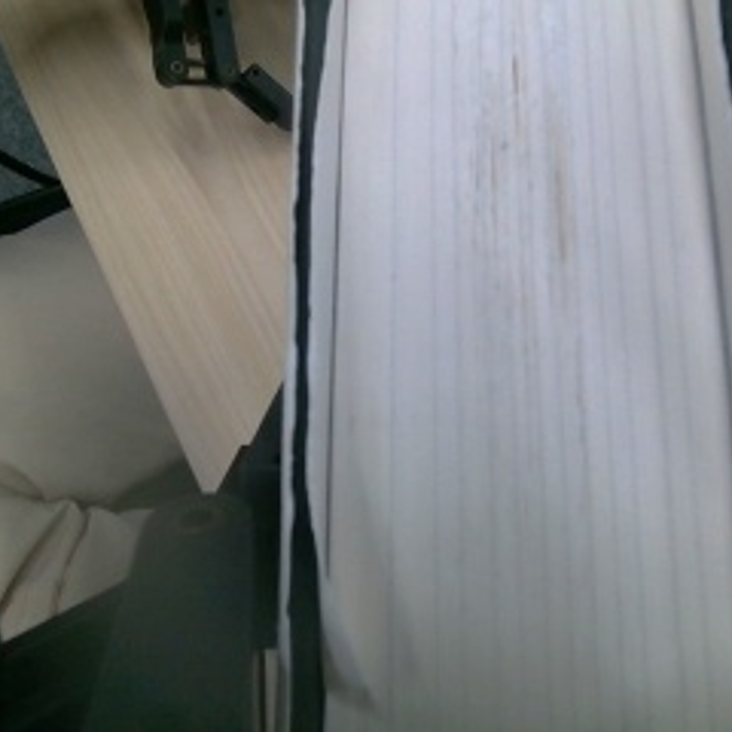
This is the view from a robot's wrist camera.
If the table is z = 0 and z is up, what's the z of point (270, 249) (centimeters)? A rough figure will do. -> 0 cm
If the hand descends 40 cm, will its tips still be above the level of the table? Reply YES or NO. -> NO
